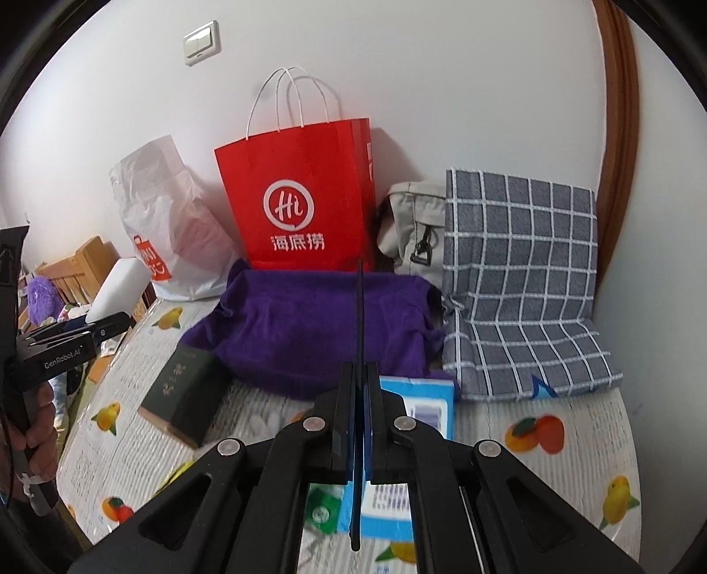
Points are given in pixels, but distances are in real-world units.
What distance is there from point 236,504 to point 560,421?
351 mm

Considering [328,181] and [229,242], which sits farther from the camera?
[229,242]

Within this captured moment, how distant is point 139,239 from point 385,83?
504mm

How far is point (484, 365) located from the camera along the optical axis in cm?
29.9

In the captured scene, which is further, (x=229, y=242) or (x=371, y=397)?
(x=229, y=242)

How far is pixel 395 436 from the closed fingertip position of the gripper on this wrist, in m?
0.06

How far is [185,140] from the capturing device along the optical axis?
0.43m

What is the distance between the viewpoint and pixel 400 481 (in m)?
0.07

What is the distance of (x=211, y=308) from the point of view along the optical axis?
46.6cm

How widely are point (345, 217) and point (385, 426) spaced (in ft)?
1.16

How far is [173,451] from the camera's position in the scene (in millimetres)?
254

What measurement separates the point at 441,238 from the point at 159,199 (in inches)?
17.87

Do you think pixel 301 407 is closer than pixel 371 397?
No

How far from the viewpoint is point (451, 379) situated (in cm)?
28.5

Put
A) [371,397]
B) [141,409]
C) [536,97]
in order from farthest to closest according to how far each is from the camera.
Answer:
1. [536,97]
2. [141,409]
3. [371,397]

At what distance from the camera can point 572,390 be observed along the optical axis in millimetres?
249

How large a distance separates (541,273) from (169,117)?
783mm

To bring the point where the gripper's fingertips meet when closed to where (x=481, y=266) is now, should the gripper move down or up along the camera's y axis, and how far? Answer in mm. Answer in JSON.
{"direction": "up", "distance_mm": 81}

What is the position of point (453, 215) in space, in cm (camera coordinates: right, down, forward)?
(11.7, -10.6, 31.4)

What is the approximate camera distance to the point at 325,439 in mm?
74

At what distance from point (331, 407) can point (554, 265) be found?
0.38 metres

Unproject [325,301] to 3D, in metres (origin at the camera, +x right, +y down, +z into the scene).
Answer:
(-0.055, 0.002, 0.445)

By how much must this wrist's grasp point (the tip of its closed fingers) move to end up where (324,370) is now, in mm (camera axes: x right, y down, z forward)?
(-47, 54, 214)

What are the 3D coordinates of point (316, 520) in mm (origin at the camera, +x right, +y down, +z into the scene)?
(-42, 215, 200)

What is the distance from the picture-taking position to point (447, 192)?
31.4 cm

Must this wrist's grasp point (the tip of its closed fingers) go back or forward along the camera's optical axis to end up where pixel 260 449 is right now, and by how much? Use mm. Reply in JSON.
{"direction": "back", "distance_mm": 59}

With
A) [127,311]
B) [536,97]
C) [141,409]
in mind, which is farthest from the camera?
[536,97]
